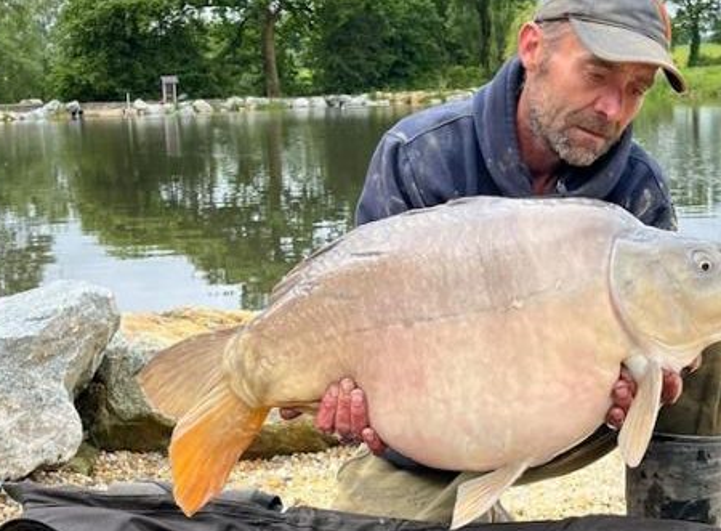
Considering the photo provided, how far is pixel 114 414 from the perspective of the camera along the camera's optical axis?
129 inches

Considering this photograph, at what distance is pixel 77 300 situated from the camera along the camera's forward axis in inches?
120

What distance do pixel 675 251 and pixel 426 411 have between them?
425mm

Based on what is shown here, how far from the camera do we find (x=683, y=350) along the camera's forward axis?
1.45 metres

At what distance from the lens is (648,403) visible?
144 centimetres

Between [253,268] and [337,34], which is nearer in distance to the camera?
[253,268]

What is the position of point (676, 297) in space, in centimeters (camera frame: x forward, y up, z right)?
(141, -4, 43)

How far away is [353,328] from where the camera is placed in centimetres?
159

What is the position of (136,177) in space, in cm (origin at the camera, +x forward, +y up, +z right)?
(1296, 105, -267)

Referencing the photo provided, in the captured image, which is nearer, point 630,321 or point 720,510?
point 630,321

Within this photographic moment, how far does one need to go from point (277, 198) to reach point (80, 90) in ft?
75.8

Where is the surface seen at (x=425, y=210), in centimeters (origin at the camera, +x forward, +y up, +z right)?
(162, 8, 10)

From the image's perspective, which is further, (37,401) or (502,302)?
(37,401)

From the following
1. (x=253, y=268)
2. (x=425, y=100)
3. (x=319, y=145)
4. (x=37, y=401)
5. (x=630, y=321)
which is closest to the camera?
(x=630, y=321)

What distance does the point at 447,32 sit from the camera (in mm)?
33814

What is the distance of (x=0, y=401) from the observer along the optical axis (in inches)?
110

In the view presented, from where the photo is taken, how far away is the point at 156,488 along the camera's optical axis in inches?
73.7

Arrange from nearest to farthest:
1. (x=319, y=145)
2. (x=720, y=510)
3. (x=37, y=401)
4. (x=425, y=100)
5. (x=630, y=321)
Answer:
1. (x=630, y=321)
2. (x=720, y=510)
3. (x=37, y=401)
4. (x=319, y=145)
5. (x=425, y=100)

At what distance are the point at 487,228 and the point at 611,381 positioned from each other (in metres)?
0.28

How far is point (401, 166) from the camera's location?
2.09m

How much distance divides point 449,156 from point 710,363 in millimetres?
637

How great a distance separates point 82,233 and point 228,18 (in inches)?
965

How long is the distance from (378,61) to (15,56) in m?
10.6
